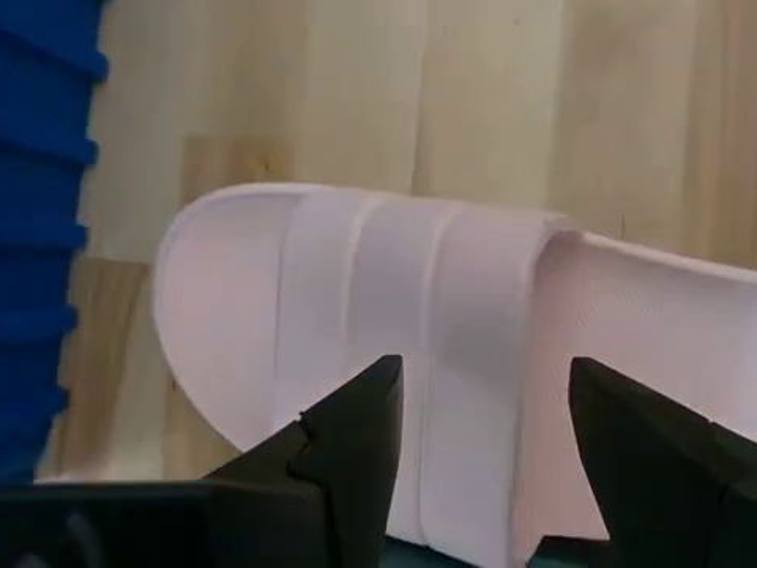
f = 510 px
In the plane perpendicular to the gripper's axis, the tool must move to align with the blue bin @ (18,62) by six inches to the left and three inches up.
